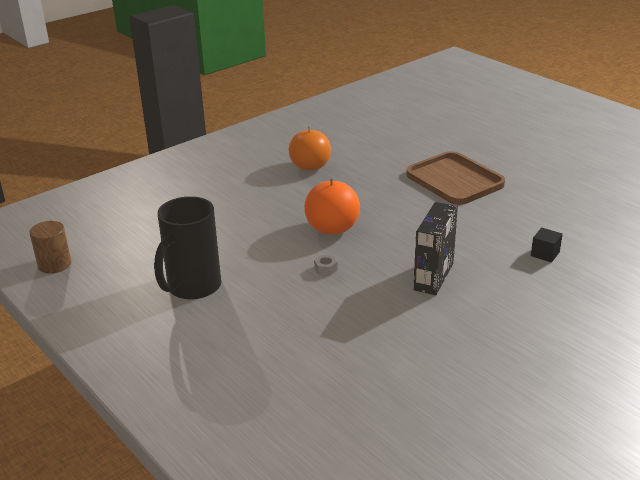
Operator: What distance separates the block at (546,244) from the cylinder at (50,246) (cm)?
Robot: 62.1 cm
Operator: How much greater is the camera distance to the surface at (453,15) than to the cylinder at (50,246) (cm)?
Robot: 270.4 cm
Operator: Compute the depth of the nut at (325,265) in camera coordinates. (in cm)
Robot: 106.7 cm
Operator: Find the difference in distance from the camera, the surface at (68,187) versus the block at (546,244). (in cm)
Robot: 20.1 cm
